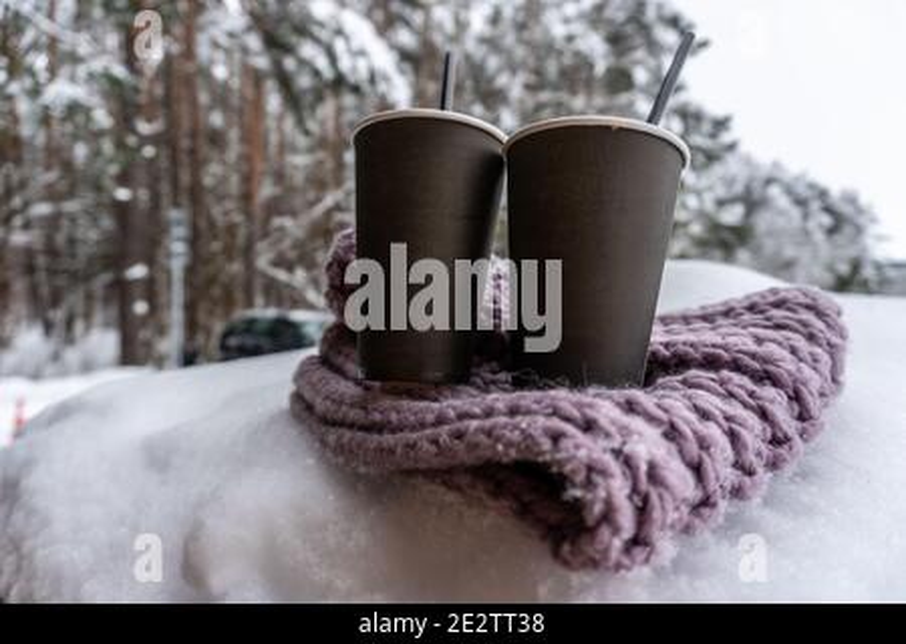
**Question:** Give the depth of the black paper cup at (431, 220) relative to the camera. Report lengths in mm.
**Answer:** 456 mm

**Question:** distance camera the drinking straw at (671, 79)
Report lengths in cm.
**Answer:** 48 cm

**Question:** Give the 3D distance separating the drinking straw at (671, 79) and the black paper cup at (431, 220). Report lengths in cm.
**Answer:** 15 cm

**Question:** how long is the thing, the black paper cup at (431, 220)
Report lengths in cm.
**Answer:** 14 cm

